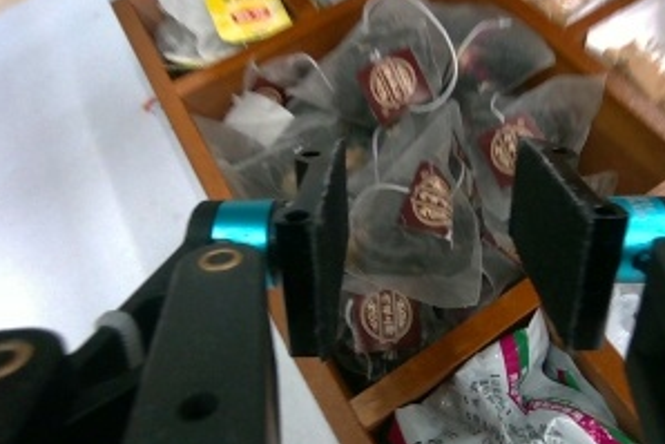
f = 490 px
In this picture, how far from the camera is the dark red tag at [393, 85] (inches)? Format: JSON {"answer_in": 6.0}
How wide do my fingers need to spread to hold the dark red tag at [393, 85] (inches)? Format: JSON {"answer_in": 0.7}
